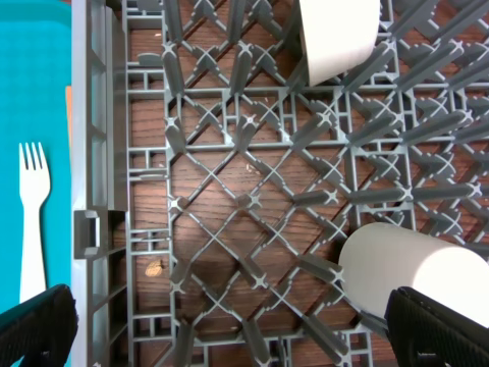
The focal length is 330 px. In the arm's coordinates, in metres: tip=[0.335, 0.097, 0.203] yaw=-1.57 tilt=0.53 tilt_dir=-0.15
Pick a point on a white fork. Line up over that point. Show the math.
White fork: at (34, 168)
Going straight down, the gripper lands at: (213, 242)
Offset right in the picture ≈ -0.158 m
Offset up in the picture ≈ 0.063 m
Picture right, in the arm's axes = (cos(yaw), sin(yaw)) = (cos(-1.57), sin(-1.57)) = (0.001, -1.000)
Picture up, in the arm's axes = (-sin(yaw), cos(yaw)) = (1.000, 0.001)
Move = offset right · picture right + offset up · picture up = -0.158 · (0.001, -1.000) + 0.063 · (1.000, 0.001) = (0.063, 0.158) m
Target = tip + move = (0.335, 0.097) + (0.063, 0.158) = (0.398, 0.255) m
Length of the move = √(0.063² + 0.158²) = 0.170 m
Lined up before moving (within 0.02 m)? 0.170 ≥ 0.02, so no
